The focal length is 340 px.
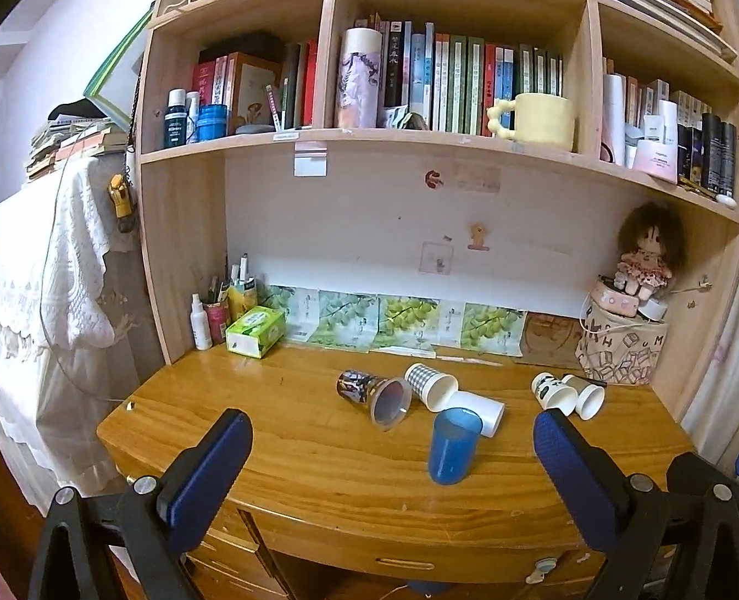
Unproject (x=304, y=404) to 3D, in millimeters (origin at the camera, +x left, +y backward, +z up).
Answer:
(118, -577, -185)

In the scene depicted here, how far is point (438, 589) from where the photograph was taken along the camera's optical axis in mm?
715

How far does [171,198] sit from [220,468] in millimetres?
697

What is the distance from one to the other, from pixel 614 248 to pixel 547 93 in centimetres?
41.5

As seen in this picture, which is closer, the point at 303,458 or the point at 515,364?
the point at 303,458

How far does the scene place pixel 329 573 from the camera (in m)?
0.783

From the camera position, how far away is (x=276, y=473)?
42.5 centimetres

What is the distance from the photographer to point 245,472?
0.419 meters

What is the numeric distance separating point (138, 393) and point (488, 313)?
2.634 feet

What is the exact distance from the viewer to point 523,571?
341mm

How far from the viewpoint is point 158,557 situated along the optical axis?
4.3cm

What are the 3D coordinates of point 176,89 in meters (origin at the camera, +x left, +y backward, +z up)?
(0.394, -0.498, 0.425)

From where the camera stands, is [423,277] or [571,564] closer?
[571,564]

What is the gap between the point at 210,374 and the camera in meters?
0.639

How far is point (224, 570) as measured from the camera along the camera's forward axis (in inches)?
22.98

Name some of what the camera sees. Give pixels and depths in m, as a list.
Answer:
- wooden bench (301, 464): 0.444 m

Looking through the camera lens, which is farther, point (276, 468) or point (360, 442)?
point (360, 442)

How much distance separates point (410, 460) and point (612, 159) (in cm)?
54.3
